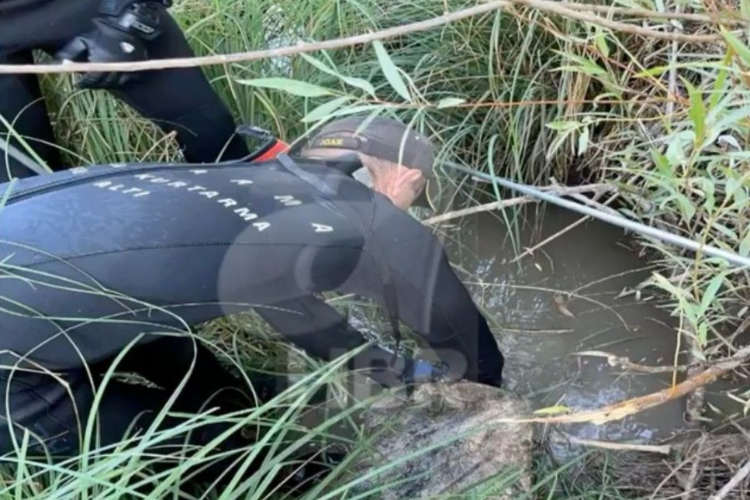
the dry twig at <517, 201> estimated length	0.44 m
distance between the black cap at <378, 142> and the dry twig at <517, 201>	0.63 m
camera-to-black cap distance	2.55 m
